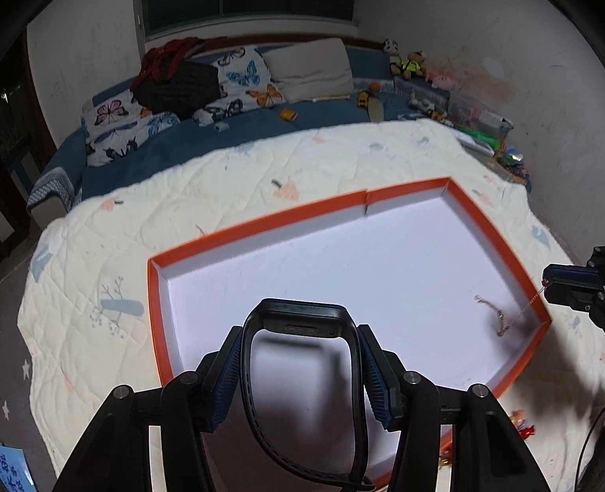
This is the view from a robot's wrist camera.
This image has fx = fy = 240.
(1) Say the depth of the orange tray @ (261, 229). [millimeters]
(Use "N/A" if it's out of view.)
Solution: 206 mm
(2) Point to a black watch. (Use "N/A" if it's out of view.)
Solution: (300, 372)
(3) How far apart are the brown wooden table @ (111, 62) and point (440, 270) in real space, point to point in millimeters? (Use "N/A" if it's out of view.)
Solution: N/A
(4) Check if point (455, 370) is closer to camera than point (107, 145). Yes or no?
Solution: yes
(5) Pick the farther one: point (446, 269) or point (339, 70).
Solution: point (339, 70)
